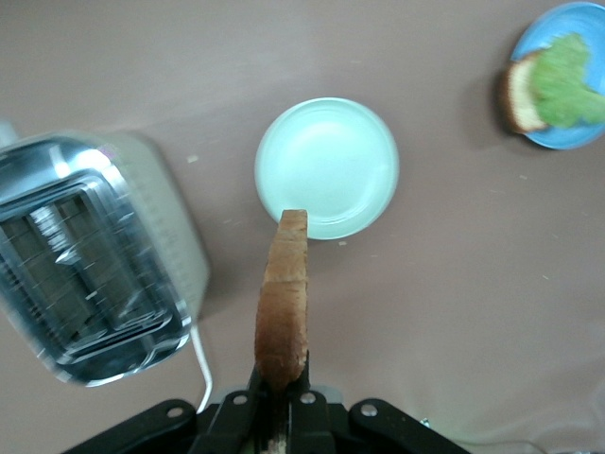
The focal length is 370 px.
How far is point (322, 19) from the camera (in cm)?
48.8
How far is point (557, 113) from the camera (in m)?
0.52
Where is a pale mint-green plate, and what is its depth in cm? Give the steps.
Position in the image: (326, 169)
Edge pixels: (264, 134), (391, 199)
Span in pixels = sqrt((391 - 264)^2 + (199 - 134)^2) = 143 px
True span ≈ 20.7 cm
Distance from the camera = focal length * true span / span in pixels = 370 * 20.7 / 143 = 53.6 cm
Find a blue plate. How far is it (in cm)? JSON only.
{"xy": [579, 141], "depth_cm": 56.2}
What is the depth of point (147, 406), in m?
0.60
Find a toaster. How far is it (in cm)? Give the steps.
Position in the image: (90, 274)
Edge pixels: (103, 136), (103, 383)
Span in pixels = 383 - 136 = 247 px
True span ≈ 25.4 cm
Distance from the camera = focal length * true span / span in pixels = 370 * 25.4 / 247 = 38.0 cm
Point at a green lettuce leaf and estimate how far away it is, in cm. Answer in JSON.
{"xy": [565, 78], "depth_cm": 50.1}
